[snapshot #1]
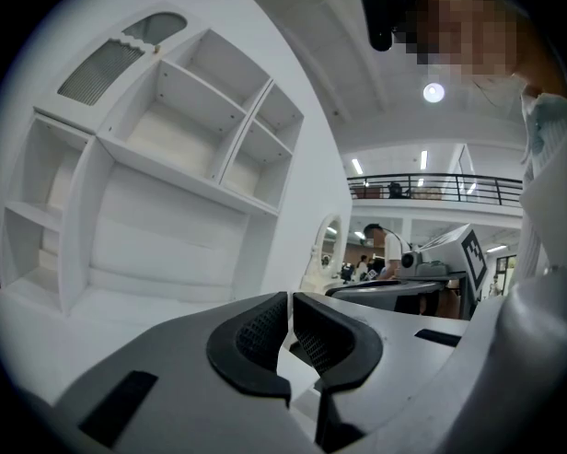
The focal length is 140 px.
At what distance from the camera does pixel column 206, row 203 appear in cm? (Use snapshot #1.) Approximately 60.4 cm.
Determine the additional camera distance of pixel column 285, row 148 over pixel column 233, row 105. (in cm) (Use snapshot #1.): Approximately 20.5 cm.
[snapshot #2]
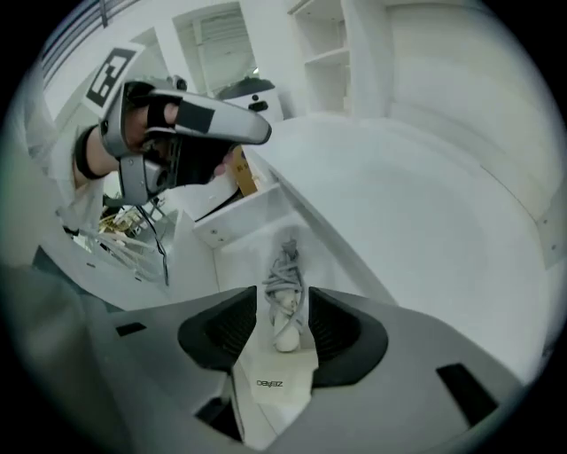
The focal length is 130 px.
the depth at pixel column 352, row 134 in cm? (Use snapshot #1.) Approximately 350.5 cm.
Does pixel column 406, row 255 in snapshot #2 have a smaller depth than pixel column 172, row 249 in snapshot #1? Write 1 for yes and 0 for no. 1
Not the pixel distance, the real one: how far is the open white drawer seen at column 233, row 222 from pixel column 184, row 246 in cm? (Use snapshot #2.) Approximately 11.0 cm.
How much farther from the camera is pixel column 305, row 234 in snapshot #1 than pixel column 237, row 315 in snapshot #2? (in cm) 111.5 cm.
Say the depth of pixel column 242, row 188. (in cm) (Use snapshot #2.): Approximately 94.3 cm.
